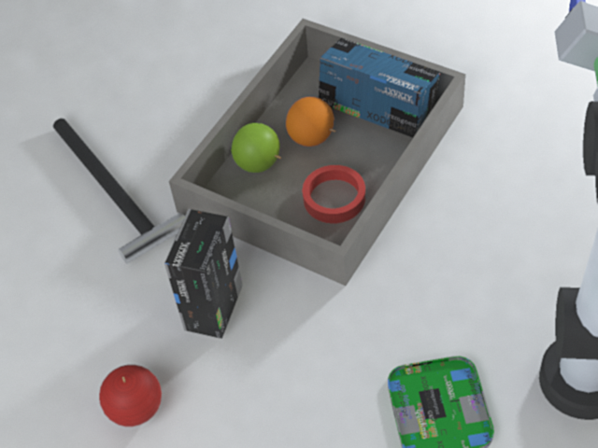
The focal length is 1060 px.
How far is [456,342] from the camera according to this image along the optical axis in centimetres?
147.9

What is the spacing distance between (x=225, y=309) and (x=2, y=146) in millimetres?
535

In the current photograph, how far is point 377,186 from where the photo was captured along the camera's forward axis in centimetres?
165.4

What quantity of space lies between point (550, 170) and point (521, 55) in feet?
0.841

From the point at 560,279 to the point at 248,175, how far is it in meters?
0.506

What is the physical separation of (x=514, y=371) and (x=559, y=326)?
148mm

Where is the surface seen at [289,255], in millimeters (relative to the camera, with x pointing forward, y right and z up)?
(1569, -14, -46)

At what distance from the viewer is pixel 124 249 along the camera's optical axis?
1584 millimetres

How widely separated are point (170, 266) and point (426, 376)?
37.7 cm

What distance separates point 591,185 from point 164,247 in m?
0.658

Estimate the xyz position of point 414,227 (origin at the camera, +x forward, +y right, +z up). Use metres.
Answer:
(1.604, 0.174, -0.005)

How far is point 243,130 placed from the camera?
5.401 feet

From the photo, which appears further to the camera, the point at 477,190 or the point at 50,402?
the point at 477,190

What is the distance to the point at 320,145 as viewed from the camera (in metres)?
1.714

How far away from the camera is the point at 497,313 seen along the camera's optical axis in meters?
1.502

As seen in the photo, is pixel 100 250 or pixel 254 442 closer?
pixel 254 442

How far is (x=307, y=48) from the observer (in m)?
1.823

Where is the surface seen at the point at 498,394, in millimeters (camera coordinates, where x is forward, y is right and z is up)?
(1425, 267, -228)

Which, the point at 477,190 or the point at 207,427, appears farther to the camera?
the point at 477,190

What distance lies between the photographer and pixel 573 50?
1294 mm

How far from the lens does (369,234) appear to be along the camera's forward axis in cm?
155.6
